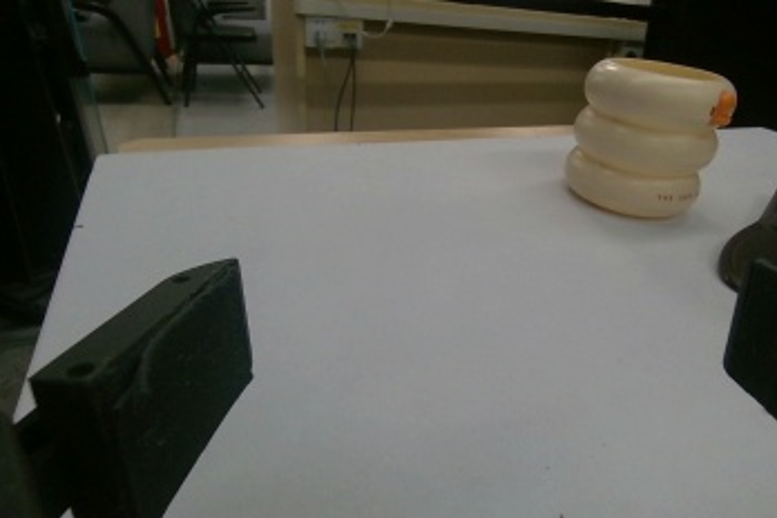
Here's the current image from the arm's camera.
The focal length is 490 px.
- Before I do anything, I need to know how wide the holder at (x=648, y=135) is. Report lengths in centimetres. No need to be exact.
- 10 cm
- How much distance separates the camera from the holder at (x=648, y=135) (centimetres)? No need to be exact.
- 33 cm
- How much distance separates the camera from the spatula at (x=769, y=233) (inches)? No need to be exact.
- 13 in
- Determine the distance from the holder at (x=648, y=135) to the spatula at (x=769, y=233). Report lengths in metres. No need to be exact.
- 0.11 m
